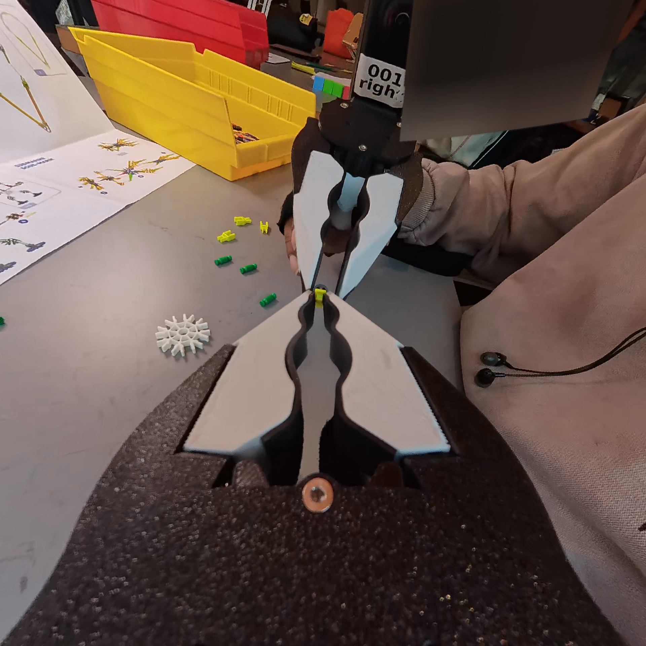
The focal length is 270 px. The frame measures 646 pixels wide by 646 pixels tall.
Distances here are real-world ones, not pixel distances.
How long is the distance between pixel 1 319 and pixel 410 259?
0.39m

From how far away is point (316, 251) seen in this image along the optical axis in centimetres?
15.9

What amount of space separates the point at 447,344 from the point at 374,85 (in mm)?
228

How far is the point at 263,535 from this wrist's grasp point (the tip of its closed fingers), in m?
0.12

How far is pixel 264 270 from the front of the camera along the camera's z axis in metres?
0.29

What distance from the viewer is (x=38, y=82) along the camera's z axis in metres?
0.34

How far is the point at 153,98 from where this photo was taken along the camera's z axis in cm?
37.9

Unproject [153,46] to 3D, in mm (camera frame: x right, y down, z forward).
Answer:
(-289, -473, 463)

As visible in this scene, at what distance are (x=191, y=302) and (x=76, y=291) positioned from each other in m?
0.09

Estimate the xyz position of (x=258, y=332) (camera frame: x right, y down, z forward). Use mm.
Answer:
(-25, 4, 103)

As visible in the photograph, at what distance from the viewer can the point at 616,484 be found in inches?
5.57

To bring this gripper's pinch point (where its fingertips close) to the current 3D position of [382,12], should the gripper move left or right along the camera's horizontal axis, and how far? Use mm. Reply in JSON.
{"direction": "right", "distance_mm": 32}

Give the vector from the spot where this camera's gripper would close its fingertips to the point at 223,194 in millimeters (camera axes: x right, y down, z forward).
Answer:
(-139, -164, 225)

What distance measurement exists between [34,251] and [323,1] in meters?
5.99

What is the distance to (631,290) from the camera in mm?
188

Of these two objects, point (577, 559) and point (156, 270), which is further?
point (156, 270)

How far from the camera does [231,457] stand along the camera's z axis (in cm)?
6.3

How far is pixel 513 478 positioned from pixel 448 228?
34.0cm

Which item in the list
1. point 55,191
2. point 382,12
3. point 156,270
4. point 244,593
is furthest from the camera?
point 55,191

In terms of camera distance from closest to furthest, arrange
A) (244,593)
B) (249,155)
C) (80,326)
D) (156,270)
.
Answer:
(244,593) < (80,326) < (156,270) < (249,155)

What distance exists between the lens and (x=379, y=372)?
0.09 m

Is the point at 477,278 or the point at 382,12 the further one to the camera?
the point at 477,278

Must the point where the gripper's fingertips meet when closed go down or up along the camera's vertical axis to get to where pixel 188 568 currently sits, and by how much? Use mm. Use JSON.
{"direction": "down", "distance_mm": 53}

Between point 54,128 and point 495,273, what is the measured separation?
2.058 ft

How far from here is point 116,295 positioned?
0.748 ft

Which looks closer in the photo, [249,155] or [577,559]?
[577,559]

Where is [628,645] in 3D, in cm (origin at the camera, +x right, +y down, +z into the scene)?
(16.0, 16.9, 14.2)
